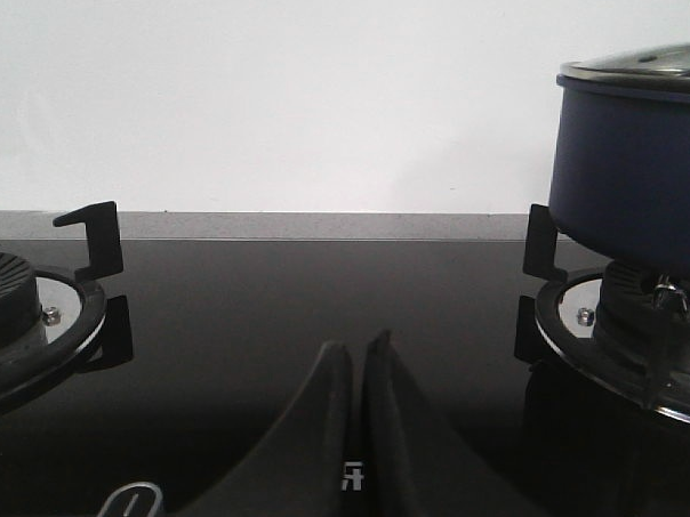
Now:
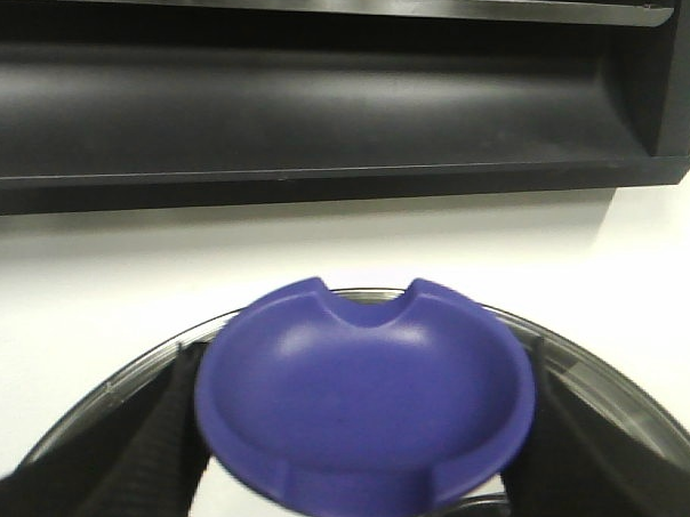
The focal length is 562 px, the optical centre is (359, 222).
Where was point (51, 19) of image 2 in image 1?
out of view
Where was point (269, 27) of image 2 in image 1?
out of view
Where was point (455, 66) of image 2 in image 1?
out of view
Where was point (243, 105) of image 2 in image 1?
out of view
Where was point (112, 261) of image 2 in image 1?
out of view
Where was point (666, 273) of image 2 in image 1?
out of view
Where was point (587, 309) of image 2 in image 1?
out of view
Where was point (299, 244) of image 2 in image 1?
out of view
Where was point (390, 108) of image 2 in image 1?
out of view
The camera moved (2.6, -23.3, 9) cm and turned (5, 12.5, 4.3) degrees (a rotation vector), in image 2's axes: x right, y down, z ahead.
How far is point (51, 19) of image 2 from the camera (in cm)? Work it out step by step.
Match in image 1: out of view, so can't triangulate
Estimated depth ≈ 34.4 cm
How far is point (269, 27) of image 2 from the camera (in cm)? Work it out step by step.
Match in image 1: out of view, so can't triangulate
Estimated depth ≈ 38.4 cm
